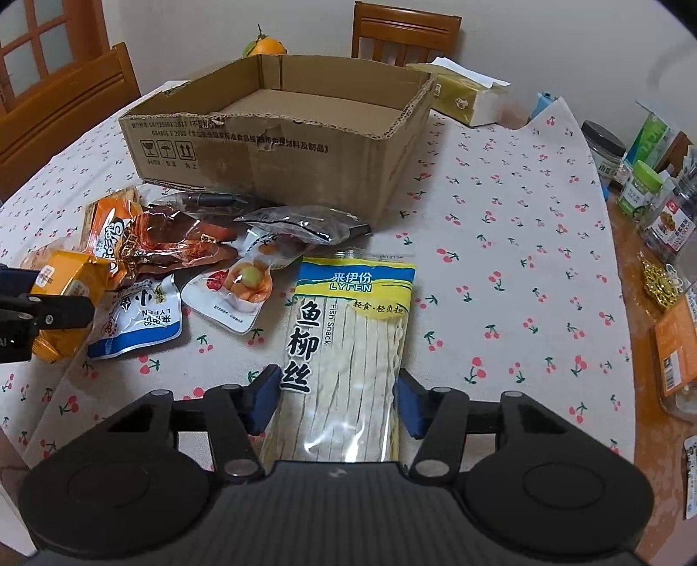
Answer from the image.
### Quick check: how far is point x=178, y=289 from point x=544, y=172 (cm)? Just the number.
41.4

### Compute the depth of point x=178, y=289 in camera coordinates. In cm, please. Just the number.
19.7

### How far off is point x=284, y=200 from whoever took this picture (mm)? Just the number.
240

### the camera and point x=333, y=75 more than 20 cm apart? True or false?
true

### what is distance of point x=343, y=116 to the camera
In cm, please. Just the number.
34.0

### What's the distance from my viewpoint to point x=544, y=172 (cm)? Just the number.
32.2

